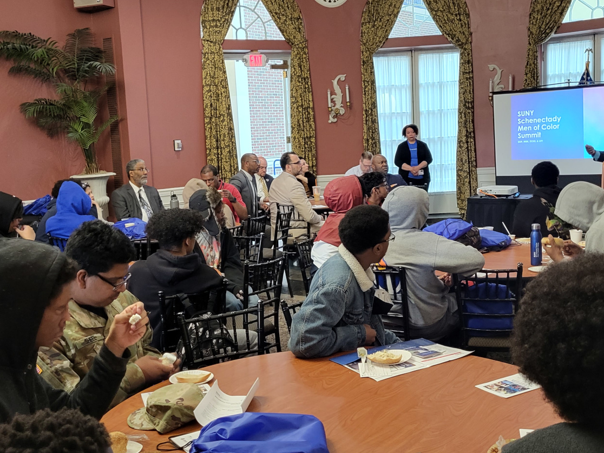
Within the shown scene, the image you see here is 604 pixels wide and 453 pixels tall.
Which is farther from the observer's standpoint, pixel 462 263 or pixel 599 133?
pixel 599 133

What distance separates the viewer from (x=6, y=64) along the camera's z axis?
803 centimetres

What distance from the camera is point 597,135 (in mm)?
8790

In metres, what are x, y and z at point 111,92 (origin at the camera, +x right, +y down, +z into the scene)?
(-2.41, -1.70, 8.73)

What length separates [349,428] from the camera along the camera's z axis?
6.56 ft

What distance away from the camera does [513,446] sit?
1007 millimetres

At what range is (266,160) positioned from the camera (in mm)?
10089

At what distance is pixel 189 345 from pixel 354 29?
849 cm

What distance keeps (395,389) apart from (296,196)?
17.0 feet

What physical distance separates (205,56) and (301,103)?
167cm

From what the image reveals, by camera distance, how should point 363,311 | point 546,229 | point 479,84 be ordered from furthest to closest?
point 479,84
point 546,229
point 363,311

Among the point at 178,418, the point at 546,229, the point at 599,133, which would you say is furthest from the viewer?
the point at 599,133

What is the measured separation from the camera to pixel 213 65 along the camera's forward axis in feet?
31.1

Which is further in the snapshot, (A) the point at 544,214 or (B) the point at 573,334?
(A) the point at 544,214

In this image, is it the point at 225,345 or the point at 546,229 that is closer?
the point at 225,345

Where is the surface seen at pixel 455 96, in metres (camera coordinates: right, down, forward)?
(2.51, -2.12, 10.86)

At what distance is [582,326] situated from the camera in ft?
3.23

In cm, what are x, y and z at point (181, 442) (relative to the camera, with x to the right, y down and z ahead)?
(-34, 62, 198)

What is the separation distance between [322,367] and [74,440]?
1531 mm

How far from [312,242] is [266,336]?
0.90 meters

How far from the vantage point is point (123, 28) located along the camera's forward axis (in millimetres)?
8553

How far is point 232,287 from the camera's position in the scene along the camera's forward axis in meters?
4.55

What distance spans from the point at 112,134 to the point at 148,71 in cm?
93
